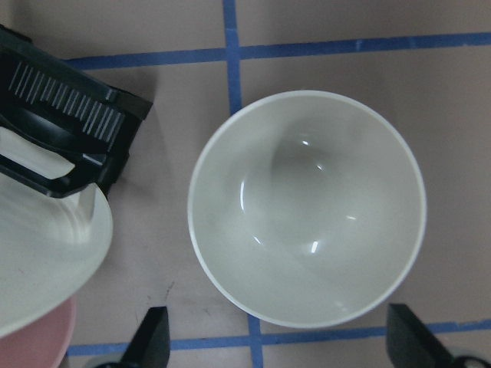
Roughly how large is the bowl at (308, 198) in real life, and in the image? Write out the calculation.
True size ~ 15.3 cm
Edges: (187, 209), (426, 209)
Size in the image = 426 - 187 = 239 px
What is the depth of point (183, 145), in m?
0.288
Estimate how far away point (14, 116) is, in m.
0.256
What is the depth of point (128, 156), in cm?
28.6
